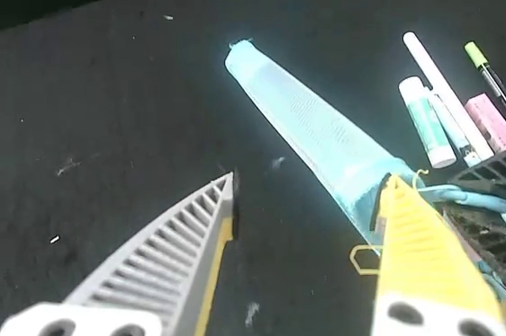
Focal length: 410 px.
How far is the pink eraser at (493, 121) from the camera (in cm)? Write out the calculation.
Physical size ≈ 1.8 cm
Endpoints: (481, 130), (502, 116)
Size in pixels = √((502 - 481)² + (130 - 116)²) = 25 px
Depth = focal length × physical size / size in pixels = 410 × 1.8 / 25 = 29.5 cm
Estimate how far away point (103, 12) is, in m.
0.435
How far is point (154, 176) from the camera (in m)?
0.339
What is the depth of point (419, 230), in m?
0.109
